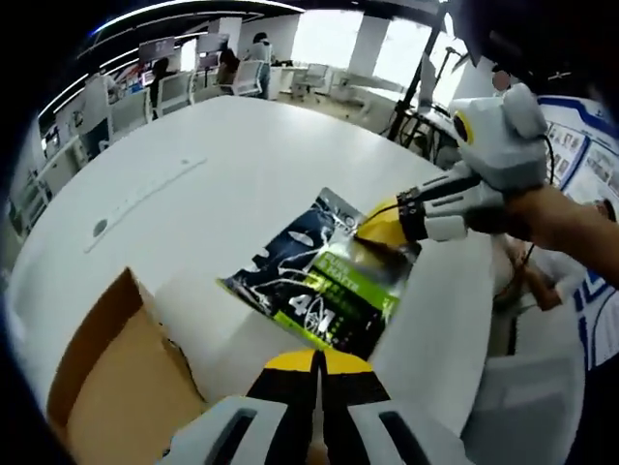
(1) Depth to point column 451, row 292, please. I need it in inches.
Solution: Estimated at 9.4 inches.
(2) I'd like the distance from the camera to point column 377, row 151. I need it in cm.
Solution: Close to 45.0 centimetres.
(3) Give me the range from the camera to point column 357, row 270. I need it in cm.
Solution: That's 16.8 centimetres.
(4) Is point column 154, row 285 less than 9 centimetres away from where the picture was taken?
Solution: No.
